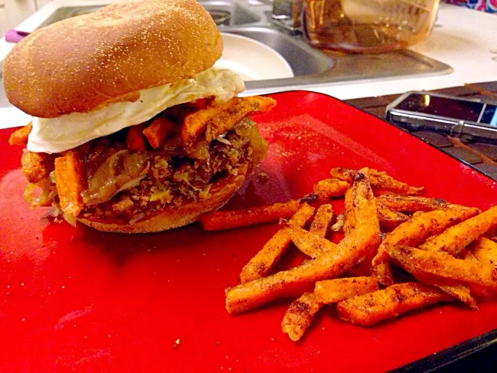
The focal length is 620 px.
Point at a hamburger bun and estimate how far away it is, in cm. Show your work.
Pixel: (180, 212)
Edge pixels: (88, 226), (244, 181)
Span in pixels = sqrt((244 - 88)**2 + (226 - 181)**2) = 162 px
Physical span ~ 8.0 cm
Distance = focal length * physical span / span in pixels = 620 * 8.0 / 162 = 30.6 cm
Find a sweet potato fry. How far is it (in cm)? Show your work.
Pixel: (302, 274)
Edge pixels: (227, 308), (378, 239)
Span in pixels = sqrt((378 - 227)**2 + (308 - 239)**2) = 166 px
Physical span ~ 7.0 cm
Distance = focal length * physical span / span in pixels = 620 * 7.0 / 166 = 26.1 cm
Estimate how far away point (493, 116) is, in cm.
38.6
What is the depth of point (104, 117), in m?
0.278
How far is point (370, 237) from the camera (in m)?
0.270
